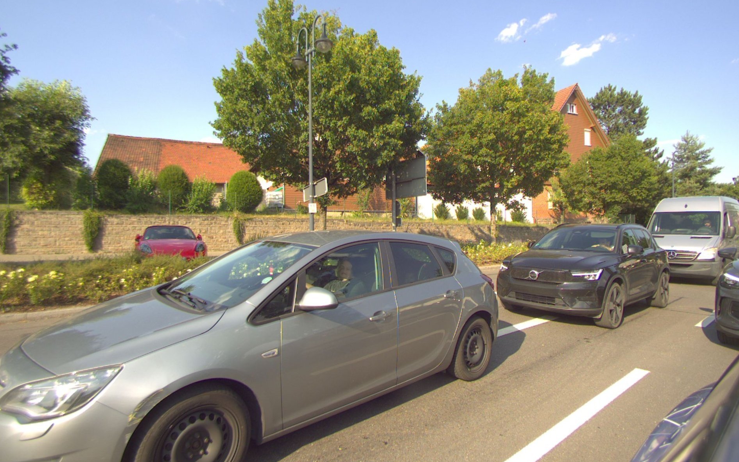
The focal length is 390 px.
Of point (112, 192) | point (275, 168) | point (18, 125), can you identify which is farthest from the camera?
point (112, 192)

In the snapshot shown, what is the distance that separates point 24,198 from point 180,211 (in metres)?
6.93

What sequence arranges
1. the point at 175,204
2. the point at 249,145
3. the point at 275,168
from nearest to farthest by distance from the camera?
the point at 249,145, the point at 275,168, the point at 175,204

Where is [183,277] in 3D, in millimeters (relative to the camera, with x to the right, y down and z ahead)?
(-1666, 397, 3462)

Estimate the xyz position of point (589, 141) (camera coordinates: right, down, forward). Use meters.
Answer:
(21.05, -8.26, 37.47)

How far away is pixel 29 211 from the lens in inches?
683

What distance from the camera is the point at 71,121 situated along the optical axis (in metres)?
20.2

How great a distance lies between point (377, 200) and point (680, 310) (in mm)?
22218

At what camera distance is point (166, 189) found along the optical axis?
2084 cm

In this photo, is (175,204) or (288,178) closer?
(288,178)

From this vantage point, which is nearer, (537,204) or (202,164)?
(537,204)

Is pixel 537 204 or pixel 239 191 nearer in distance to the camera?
pixel 239 191

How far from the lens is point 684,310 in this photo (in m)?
7.29

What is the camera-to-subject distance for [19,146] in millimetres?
15608

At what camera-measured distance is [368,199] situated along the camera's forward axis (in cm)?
2748

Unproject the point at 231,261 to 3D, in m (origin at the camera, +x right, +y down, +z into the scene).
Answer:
(-1.31, 0.28, 3.66)

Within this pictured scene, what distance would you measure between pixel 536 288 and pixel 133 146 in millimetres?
42419

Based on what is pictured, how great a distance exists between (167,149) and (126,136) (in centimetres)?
450

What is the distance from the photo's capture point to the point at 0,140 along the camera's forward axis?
16.4 meters

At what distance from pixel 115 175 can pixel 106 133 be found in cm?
2433

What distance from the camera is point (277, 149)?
12.4 m

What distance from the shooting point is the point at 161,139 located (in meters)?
40.9

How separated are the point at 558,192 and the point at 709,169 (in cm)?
2087
